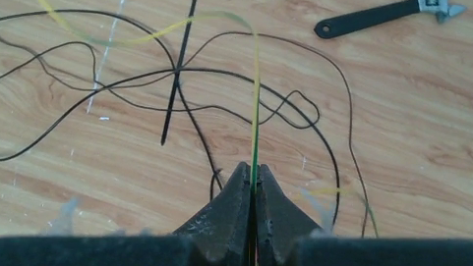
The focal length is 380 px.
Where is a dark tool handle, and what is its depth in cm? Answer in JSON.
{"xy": [340, 26], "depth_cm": 43.9}
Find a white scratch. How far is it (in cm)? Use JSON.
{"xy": [122, 2], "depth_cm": 44.1}
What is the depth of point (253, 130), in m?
0.403
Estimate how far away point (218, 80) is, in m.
0.419
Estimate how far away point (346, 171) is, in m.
0.397
